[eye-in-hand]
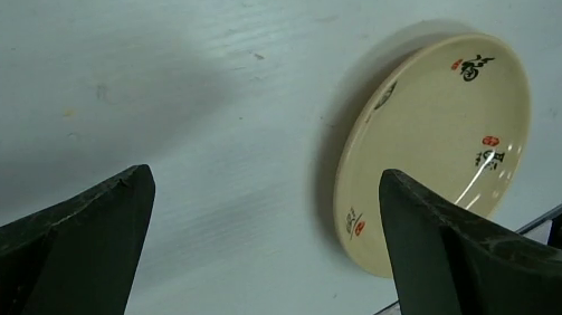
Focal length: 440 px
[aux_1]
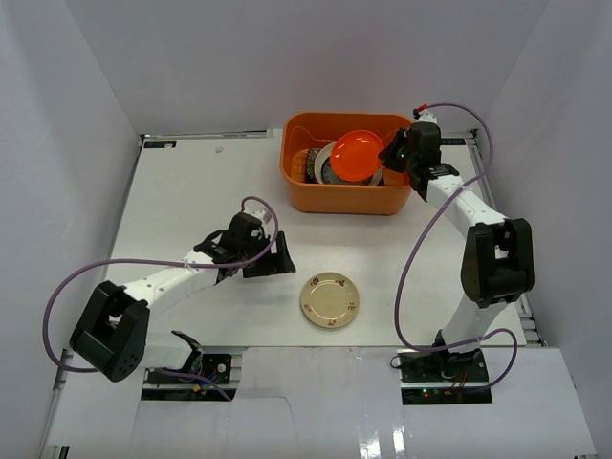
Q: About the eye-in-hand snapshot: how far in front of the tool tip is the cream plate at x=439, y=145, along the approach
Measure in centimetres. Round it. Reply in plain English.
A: The forward offset of the cream plate at x=439, y=145 from the gripper's fingertips along the gripper's axis is 8 cm.
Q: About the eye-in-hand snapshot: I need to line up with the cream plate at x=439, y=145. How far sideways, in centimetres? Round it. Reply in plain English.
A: Compared with the fingertips, the cream plate at x=439, y=145 sits off to the side by 10 cm to the right.
